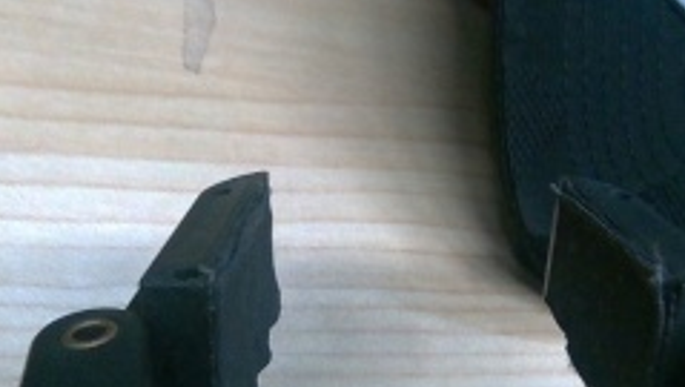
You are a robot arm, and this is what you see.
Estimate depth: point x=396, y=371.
0.138 m
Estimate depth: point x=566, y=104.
0.162 m
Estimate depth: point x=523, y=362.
0.145 m
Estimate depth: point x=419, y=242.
0.159 m
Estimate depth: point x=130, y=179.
0.151 m
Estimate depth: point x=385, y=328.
0.143 m
